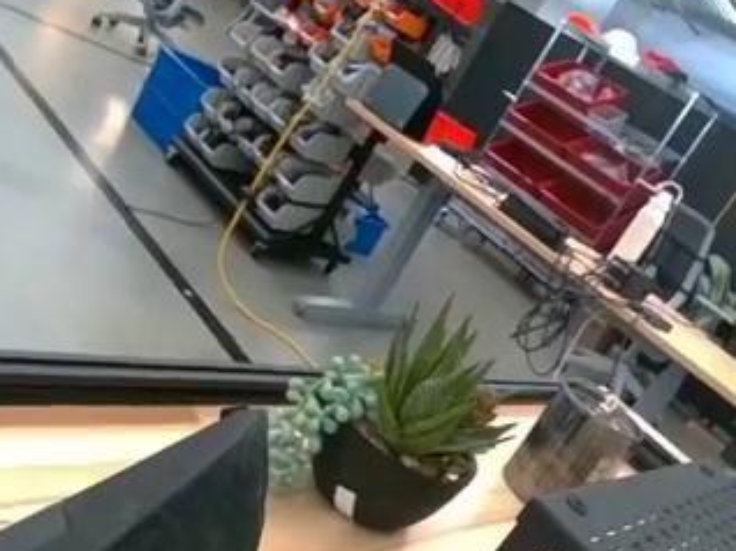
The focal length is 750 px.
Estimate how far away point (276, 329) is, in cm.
272.0
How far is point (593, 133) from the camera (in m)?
4.19
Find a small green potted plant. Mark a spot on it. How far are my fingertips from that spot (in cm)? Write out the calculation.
Where the fingertips would meet: pixel (534, 448), depth ≈ 11.0 cm
Small green potted plant: pixel (394, 461), depth ≈ 41.5 cm
Forward = object depth - fingertip depth = 41.5 - 11.0 = 30.5 cm
Right of the fingertips ≈ -4.9 cm
Down from the fingertips ≈ 6.1 cm
Distance = √(forward² + right² + down²) = √(30.5² + (-4.9)² + 6.1²) = 31.5 cm
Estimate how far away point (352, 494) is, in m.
0.43
